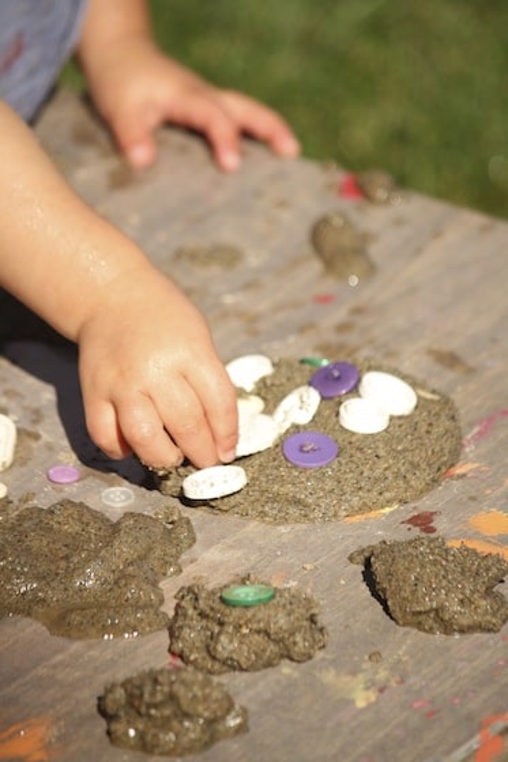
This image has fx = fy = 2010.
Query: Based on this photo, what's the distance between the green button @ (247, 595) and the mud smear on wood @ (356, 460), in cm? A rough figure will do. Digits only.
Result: 10
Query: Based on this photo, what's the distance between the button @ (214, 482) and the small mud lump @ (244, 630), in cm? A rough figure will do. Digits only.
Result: 9
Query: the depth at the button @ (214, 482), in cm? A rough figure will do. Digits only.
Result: 83
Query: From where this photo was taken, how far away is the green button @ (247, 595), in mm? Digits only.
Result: 771
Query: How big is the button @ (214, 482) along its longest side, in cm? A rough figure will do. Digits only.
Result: 3
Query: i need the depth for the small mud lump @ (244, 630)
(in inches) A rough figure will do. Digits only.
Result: 30
